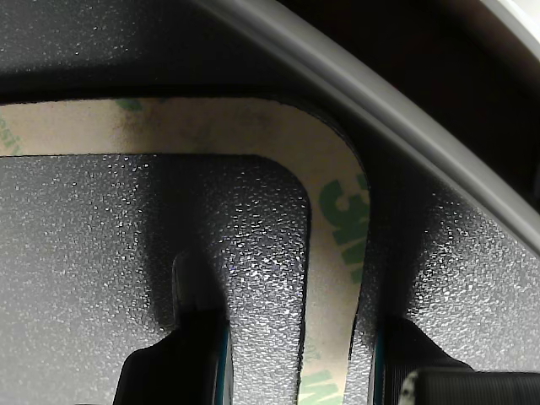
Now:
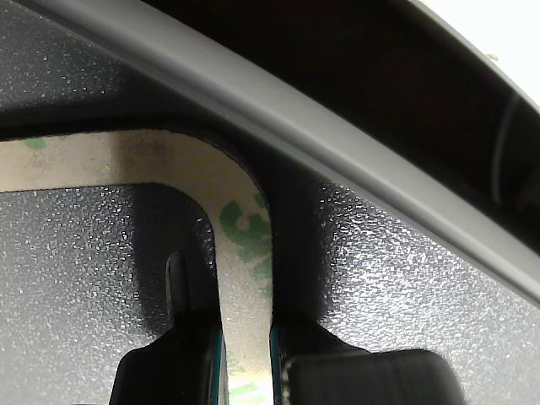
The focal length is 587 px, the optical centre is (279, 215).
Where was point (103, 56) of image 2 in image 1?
[229, 29]
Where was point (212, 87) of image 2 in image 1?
[336, 74]
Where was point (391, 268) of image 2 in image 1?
[482, 271]
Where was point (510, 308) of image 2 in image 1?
out of view
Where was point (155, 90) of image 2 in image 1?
[281, 71]
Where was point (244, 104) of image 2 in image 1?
[365, 95]
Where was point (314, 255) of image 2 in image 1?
[414, 252]
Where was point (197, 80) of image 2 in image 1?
[322, 66]
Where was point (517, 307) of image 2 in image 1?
out of view
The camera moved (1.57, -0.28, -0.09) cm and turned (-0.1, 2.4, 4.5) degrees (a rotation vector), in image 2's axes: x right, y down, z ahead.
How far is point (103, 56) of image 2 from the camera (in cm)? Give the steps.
Same point in image 1: (229, 29)
Lens distortion: too large to triangulate
Depth by eye ≈ 9.2 cm
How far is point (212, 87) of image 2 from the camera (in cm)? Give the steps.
Same point in image 1: (336, 74)
Lens distortion: small
Without the rotation = (336, 74) rotated by (0.1, -2.4, -4.5) degrees = (300, 70)
Shift in x = 300 - 212 = 88 px
Pixels from centre = 300 - 279 = 21 px
Depth = (focal length * move right - pixels from centre * move ahead) / shift = (587 * 1.57 - 21 * (-0.09)) / 88 = (921.59 - (-1.89)) / 88 = 923.48 / 88 = 10.5 cm
